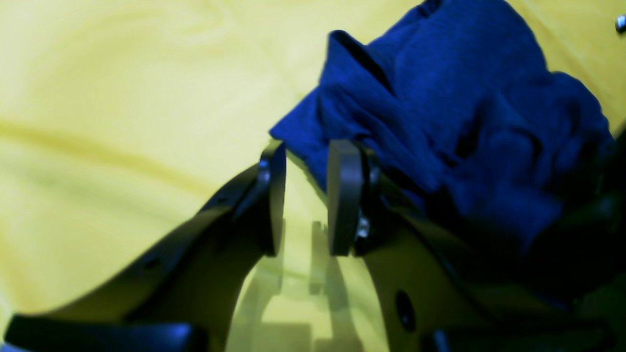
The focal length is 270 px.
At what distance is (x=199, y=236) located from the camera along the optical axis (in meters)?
0.065

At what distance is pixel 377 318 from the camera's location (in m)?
0.184

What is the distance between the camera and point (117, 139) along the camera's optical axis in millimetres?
206

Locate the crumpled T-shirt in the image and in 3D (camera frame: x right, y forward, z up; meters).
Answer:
(465, 121), at (0.114, 0.204, 0.044)

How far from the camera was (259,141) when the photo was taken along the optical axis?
211mm

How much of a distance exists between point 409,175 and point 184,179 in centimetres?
16.5

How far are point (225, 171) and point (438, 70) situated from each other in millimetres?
182

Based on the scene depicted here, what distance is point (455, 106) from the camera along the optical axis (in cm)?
20.4

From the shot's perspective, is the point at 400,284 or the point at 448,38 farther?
the point at 448,38

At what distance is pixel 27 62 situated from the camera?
0.704ft

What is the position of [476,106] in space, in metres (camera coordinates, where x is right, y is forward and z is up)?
(0.124, 0.207, 0.057)

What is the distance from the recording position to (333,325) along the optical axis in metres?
0.183

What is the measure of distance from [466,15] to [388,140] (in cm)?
13.2

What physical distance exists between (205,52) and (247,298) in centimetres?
20.2

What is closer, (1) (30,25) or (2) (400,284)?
(2) (400,284)

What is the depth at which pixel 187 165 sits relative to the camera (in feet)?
0.672

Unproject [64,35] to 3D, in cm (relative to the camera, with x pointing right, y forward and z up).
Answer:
(-21.7, 22.2, 12.2)
